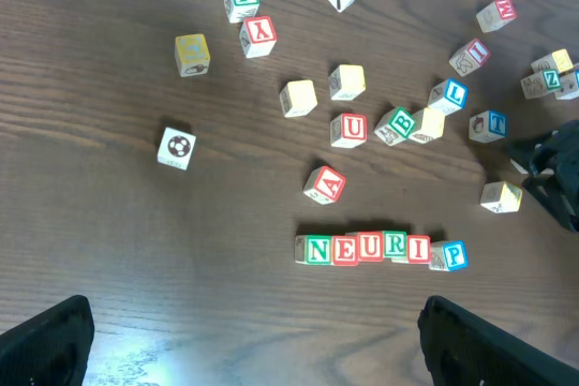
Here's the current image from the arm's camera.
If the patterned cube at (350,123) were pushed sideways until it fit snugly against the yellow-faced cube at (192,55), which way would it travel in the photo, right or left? left
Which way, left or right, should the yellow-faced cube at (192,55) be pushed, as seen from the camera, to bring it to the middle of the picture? right
